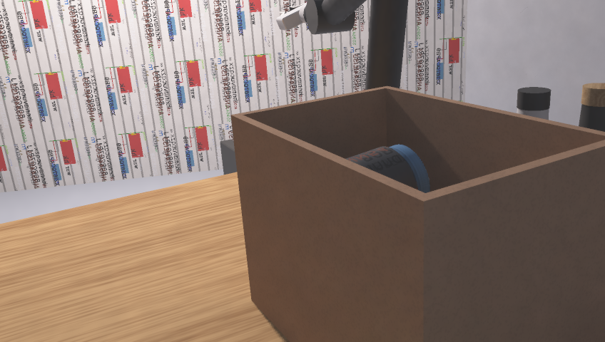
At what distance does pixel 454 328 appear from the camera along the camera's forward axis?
383 millimetres

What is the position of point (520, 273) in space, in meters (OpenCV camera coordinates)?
(0.153, 0.072, 0.403)

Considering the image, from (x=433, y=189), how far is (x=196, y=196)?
491 millimetres

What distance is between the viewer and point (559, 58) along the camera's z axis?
1.080 meters

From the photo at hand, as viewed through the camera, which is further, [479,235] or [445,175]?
[445,175]

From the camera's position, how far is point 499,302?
399 mm

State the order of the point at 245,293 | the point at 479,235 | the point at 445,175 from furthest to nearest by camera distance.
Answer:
1. the point at 245,293
2. the point at 445,175
3. the point at 479,235

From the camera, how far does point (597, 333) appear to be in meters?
0.474

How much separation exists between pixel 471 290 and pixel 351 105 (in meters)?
0.314

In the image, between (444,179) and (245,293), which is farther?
(245,293)

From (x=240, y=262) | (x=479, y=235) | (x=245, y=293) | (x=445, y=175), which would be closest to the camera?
(x=479, y=235)

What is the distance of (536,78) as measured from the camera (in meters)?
1.137

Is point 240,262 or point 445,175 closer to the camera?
point 445,175

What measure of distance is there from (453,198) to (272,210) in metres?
0.232

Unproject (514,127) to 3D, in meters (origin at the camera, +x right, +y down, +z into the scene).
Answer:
(0.189, -0.039, 0.511)

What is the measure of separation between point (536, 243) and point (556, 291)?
55 millimetres

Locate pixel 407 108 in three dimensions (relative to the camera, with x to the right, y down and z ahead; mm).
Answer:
(117, -70, 640)

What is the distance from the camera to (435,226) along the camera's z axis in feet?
1.146

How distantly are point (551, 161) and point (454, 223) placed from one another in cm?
9.1

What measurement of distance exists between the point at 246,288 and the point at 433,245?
37.9cm

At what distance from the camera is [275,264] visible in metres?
0.572

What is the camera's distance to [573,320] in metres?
0.452

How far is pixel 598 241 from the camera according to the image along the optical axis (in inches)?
17.34
